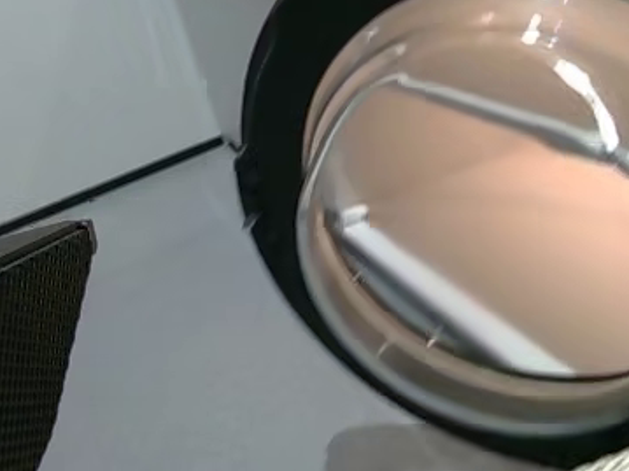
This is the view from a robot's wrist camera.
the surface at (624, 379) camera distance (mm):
403
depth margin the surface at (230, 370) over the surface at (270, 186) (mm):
538
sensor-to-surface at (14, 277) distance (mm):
85
